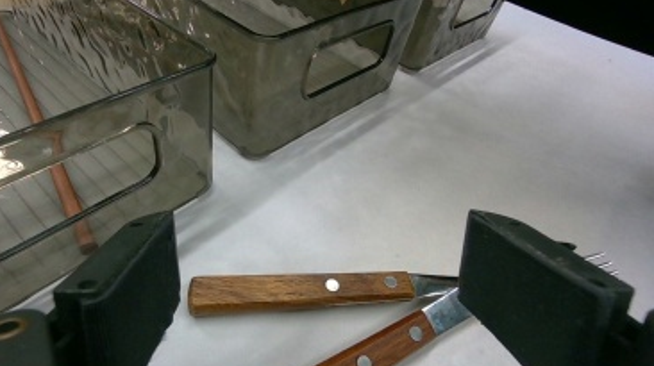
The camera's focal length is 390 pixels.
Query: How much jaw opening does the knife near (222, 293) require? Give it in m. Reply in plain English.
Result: The knife near (222, 293) is roughly 0.014 meters across.
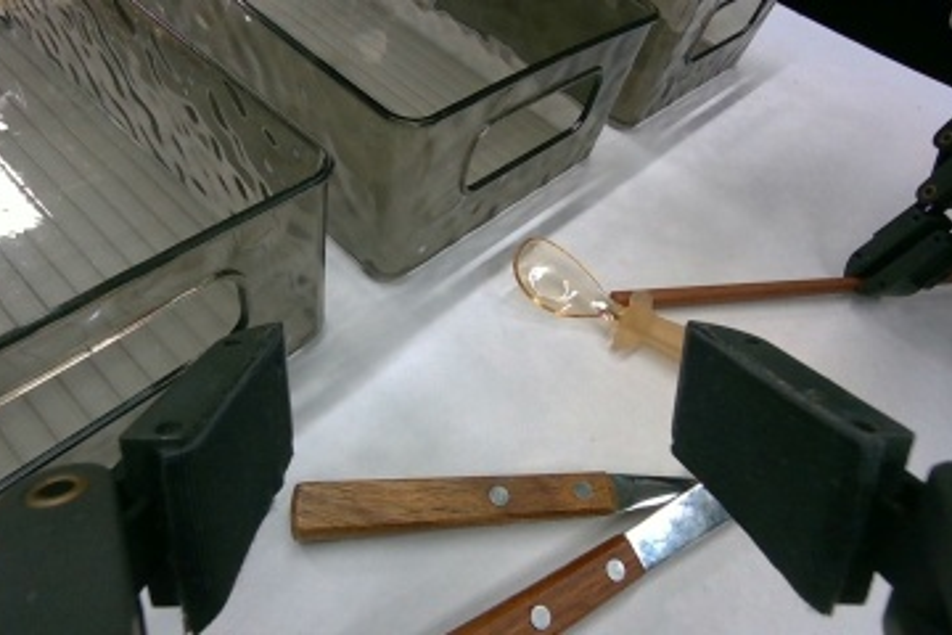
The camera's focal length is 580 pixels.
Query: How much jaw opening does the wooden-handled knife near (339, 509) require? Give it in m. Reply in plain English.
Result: The wooden-handled knife near (339, 509) is roughly 0.014 meters across.
